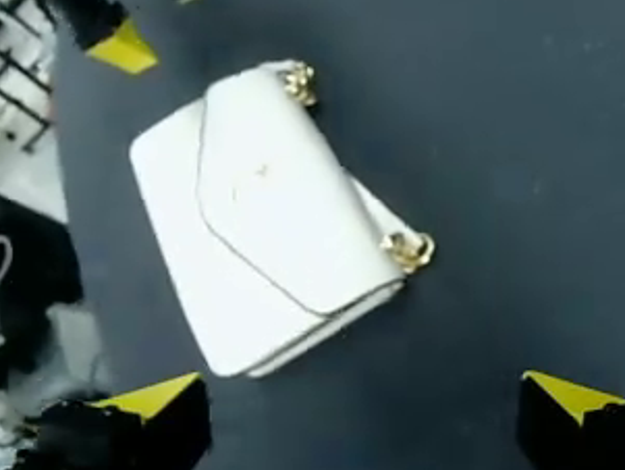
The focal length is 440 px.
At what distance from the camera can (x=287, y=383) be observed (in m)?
0.30

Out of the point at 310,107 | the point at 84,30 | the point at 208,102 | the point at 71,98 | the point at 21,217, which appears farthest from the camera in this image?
the point at 21,217

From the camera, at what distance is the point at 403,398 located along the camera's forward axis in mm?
274

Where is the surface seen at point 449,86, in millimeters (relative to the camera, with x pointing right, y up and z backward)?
(108, 119, -325)

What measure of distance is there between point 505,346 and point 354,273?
0.371ft

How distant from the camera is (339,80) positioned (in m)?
0.36

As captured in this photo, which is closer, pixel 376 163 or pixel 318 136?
pixel 318 136

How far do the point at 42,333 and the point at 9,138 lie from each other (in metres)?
1.46

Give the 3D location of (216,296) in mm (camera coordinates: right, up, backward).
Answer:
(-62, -39, -278)

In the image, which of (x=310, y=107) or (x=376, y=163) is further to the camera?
(x=310, y=107)

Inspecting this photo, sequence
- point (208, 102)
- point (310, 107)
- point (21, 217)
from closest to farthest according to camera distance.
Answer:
point (208, 102) → point (310, 107) → point (21, 217)

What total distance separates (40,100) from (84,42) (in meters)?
2.12

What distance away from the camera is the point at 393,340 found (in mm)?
287

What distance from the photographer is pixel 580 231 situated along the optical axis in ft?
0.86

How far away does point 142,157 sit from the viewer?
32.8cm

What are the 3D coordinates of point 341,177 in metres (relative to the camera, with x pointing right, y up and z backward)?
(0.018, 0.037, -0.281)

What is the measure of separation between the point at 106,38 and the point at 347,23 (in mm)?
238

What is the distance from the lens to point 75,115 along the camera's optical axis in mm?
479

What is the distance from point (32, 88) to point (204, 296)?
232.1cm

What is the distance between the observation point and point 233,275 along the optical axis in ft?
0.91

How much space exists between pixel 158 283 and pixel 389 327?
0.20 meters

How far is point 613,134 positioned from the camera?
0.27 metres
